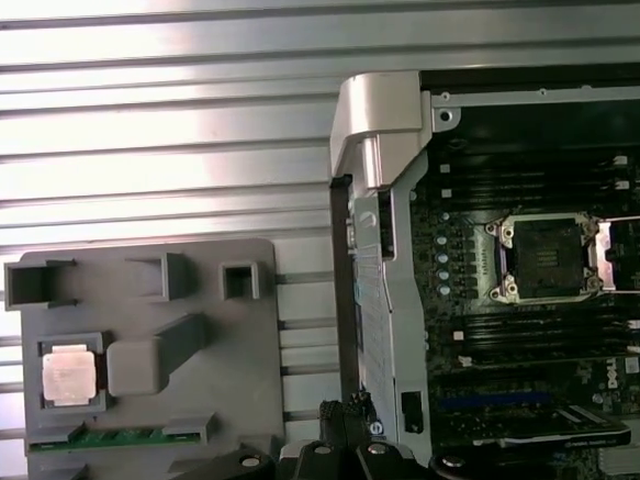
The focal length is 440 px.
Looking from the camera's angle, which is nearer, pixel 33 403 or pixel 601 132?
pixel 601 132

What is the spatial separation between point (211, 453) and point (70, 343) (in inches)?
5.88

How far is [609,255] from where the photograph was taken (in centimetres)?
36.7

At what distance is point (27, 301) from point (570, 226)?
17.79 inches

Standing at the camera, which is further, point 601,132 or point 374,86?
point 601,132

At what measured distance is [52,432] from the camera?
346 mm

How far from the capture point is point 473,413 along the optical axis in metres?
0.331

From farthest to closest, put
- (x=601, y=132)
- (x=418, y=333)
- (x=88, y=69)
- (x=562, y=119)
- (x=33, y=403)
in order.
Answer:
(x=88, y=69), (x=33, y=403), (x=601, y=132), (x=562, y=119), (x=418, y=333)

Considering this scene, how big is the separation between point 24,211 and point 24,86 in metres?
0.112

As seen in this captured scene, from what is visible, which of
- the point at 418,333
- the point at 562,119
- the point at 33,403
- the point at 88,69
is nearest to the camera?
the point at 418,333

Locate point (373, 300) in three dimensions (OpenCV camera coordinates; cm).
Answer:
(3.2, 3.6, 25.8)

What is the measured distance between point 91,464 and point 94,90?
324 millimetres

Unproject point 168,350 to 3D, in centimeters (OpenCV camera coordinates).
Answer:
(-9.1, 6.7, 25.8)

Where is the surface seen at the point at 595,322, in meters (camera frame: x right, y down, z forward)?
(0.232, 0.069, 0.363)

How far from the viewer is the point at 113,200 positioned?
38.0cm

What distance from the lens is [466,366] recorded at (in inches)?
13.72

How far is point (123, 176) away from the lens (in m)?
0.380

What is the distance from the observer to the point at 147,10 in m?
0.387

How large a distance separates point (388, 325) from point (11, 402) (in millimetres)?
350

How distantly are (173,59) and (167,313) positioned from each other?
0.735 ft

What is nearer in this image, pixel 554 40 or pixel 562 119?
pixel 562 119

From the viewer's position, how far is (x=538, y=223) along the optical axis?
367 millimetres

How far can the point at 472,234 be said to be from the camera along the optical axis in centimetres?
36.4
